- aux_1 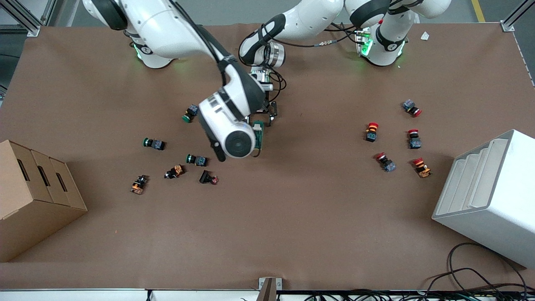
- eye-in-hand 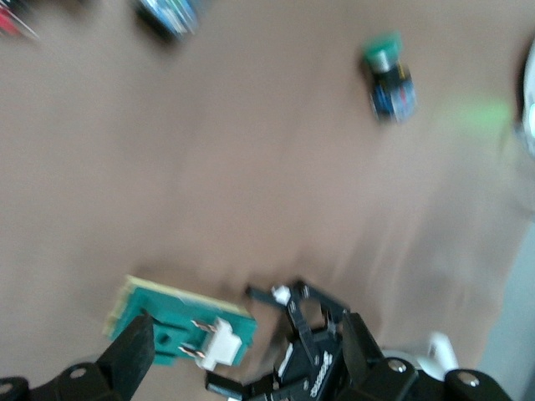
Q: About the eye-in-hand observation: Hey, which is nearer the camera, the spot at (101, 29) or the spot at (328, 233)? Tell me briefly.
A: The spot at (101, 29), it seems.
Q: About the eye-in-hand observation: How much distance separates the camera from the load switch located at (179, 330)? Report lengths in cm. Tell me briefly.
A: 24.2 centimeters from the camera.
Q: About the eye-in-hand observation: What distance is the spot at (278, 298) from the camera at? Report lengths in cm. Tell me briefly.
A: Maybe 31.6 centimeters.
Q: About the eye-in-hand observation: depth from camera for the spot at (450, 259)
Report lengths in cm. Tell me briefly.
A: About 49.0 centimeters from the camera.
